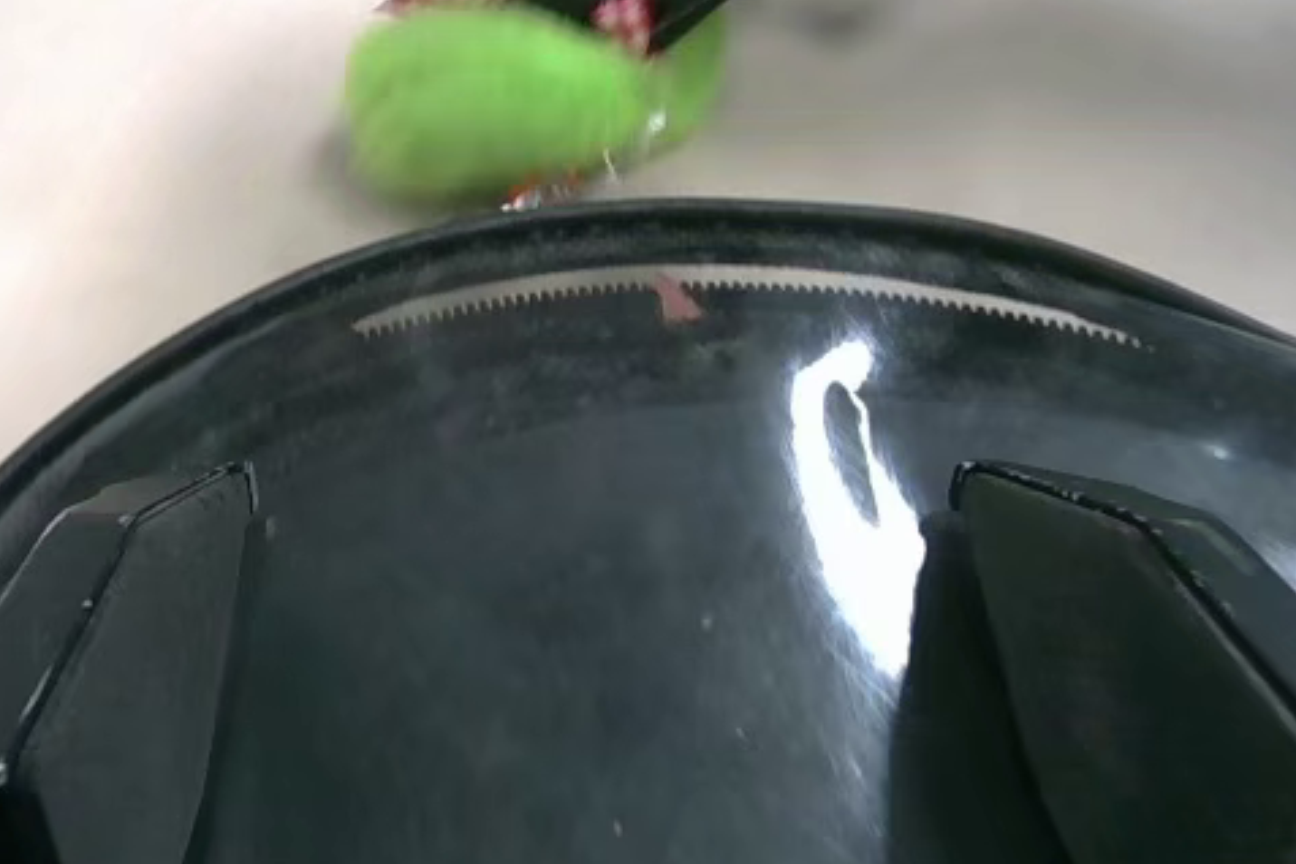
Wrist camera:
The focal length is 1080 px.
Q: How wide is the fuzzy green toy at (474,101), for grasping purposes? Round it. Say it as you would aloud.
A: One inch
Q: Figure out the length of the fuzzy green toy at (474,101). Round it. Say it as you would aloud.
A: Two inches
